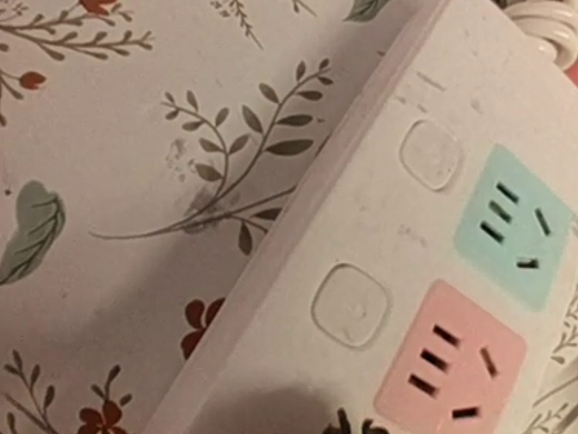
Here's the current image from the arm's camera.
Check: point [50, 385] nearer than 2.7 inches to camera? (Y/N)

N

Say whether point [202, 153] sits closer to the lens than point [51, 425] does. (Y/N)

N

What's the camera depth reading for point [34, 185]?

4.6 inches

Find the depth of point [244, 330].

3.9 inches

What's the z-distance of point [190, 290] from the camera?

4.9 inches

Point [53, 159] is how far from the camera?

4.7 inches

